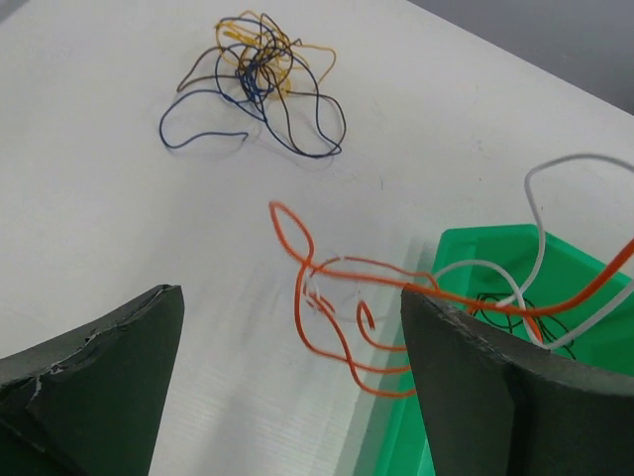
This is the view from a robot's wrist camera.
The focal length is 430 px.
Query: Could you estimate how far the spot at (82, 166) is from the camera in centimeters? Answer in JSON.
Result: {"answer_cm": 31.3}
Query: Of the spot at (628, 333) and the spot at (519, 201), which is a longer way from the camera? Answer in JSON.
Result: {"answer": "spot at (519, 201)"}
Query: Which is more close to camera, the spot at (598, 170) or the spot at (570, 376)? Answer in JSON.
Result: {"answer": "spot at (570, 376)"}
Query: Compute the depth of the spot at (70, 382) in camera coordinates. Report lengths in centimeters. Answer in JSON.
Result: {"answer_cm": 7.4}
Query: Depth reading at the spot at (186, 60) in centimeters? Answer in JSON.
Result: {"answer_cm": 38.6}
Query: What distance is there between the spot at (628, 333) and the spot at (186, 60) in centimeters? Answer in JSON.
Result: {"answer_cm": 43.7}
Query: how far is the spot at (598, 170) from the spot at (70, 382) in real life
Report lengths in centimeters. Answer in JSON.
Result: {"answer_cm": 56.3}
